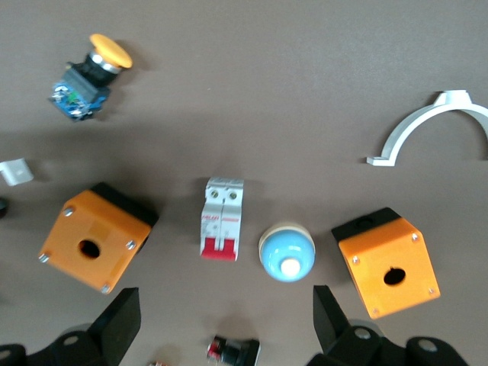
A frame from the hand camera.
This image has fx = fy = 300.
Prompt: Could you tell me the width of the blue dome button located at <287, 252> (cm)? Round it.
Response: 6cm

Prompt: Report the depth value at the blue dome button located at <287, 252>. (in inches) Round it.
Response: 12in

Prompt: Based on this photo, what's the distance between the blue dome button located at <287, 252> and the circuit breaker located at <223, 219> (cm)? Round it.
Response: 8cm

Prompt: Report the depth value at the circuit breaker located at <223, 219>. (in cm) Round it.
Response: 27cm

